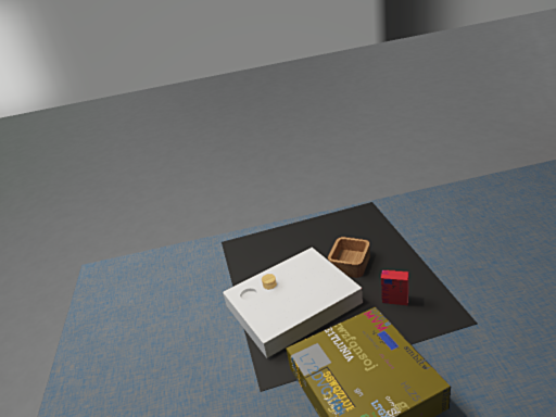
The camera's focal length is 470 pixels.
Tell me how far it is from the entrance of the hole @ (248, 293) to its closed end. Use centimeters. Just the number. 0.7
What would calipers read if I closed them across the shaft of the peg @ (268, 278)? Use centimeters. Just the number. 2.3
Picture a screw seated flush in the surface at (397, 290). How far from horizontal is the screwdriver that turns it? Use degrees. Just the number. 0
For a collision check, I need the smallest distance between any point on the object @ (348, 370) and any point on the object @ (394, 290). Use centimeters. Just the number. 5.2
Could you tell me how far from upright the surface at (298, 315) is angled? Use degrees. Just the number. 89
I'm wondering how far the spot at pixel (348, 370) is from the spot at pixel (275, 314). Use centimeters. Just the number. 15.6
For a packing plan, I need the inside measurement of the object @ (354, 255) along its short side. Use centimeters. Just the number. 5.1
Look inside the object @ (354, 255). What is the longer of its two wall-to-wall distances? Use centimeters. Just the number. 6.1
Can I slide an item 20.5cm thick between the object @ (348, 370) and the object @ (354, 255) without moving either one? no
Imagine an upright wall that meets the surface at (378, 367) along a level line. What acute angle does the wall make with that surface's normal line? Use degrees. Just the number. 0
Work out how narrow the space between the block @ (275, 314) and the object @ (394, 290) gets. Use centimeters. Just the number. 3.0
